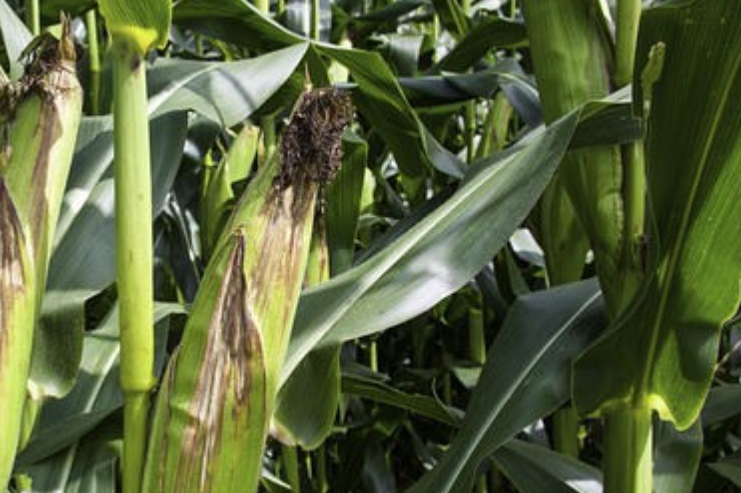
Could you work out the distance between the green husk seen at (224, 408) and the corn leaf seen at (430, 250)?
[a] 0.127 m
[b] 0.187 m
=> [b] 0.187 m
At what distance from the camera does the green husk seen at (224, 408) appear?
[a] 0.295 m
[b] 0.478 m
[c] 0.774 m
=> [c] 0.774 m
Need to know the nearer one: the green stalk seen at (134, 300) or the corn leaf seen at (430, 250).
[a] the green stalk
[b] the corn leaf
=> [a] the green stalk
